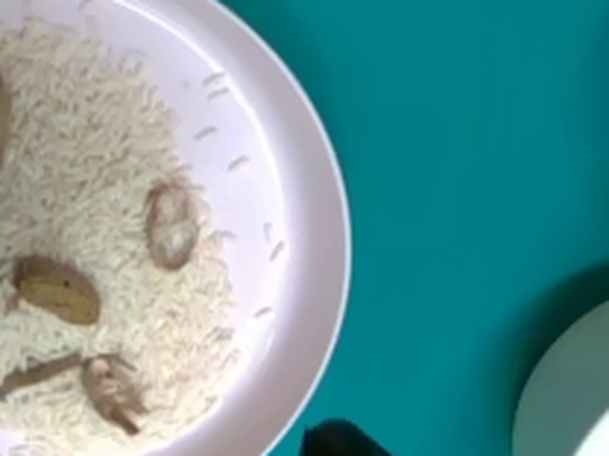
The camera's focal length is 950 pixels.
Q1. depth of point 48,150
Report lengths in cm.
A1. Around 24.4 centimeters.

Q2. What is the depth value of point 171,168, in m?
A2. Around 0.259 meters.

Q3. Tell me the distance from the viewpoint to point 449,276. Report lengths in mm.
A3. Around 306 millimeters.

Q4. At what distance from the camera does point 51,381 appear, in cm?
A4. Around 27.1 centimeters.

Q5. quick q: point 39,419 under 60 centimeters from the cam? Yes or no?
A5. Yes.

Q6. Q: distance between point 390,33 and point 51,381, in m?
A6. Around 0.137 meters.

